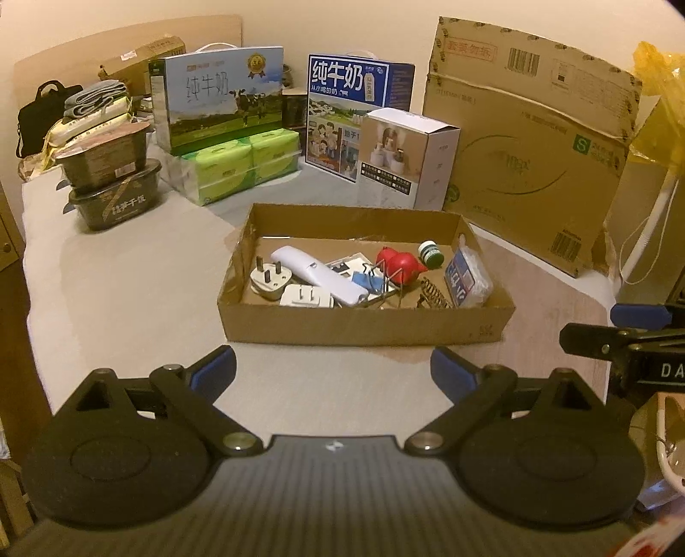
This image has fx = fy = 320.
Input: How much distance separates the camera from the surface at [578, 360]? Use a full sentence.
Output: The depth of the surface at [578, 360] is 34.1 centimeters.
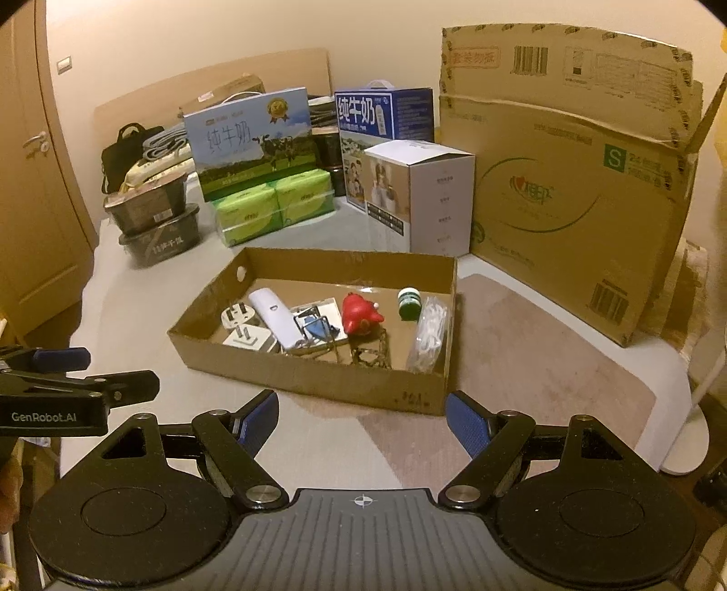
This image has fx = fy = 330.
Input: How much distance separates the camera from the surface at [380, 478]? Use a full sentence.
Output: The depth of the surface at [380, 478] is 29.3 centimeters.
